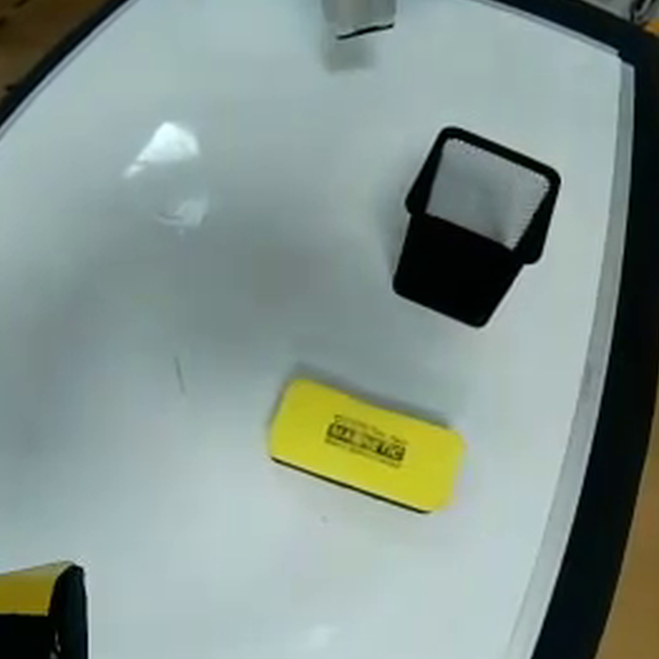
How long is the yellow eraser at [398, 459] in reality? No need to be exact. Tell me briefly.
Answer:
I make the yellow eraser at [398, 459] about 0.11 m.
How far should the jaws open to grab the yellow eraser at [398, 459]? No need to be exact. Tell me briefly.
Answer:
Around 0.05 m across.
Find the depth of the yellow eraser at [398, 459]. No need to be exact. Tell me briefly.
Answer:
0.30 m.
